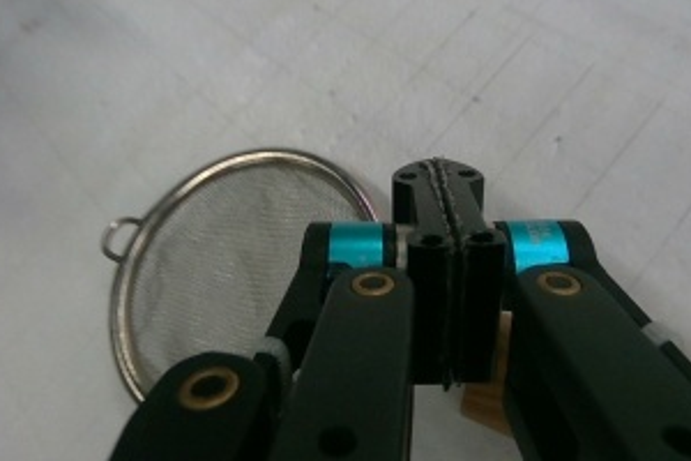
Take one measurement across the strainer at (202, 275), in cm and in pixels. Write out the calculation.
Physical size ≈ 7.6 cm
Edge pixels: (112, 329), (355, 184)
Size in pixels = √((355 − 112)² + (329 − 184)²) = 283 px
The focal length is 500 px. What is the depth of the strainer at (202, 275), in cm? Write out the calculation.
Distance from the camera = focal length × physical size ÷ size in pixels = 500 × 7.6 ÷ 283 = 13.4 cm
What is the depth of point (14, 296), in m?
0.153
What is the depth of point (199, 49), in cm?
17.6
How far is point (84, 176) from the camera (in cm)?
16.6
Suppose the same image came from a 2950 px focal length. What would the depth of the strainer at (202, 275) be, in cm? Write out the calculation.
Distance from the camera = focal length × physical size ÷ size in pixels = 2950 × 7.6 ÷ 283 = 79.2 cm
